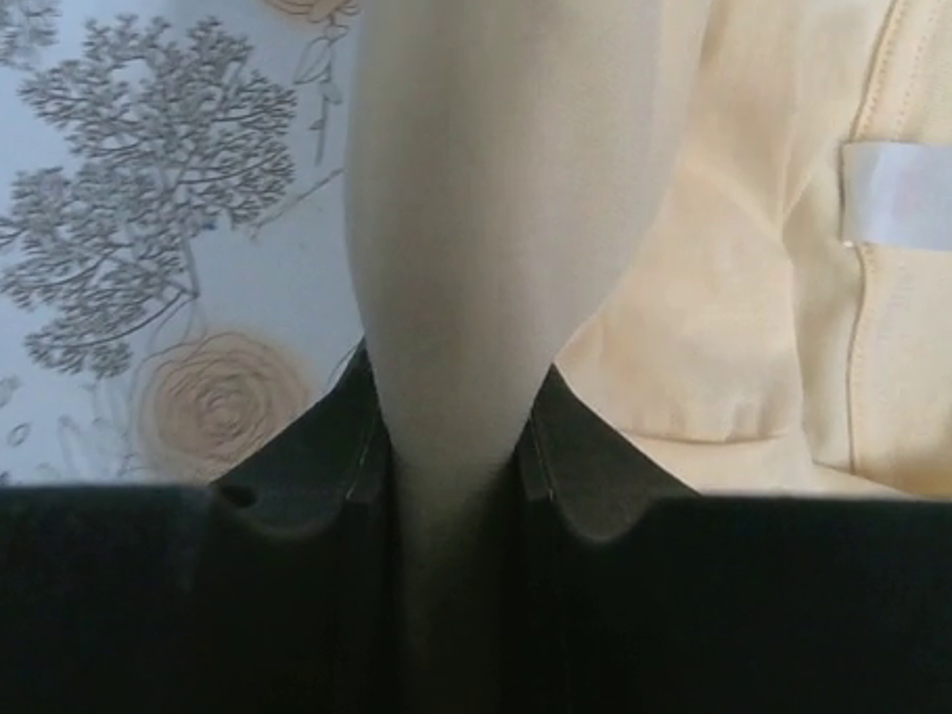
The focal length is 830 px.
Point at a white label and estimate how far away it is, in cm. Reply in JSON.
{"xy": [913, 193], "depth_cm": 19.6}
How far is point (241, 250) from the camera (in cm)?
18.7
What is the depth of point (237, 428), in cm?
19.1
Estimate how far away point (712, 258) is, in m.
0.189
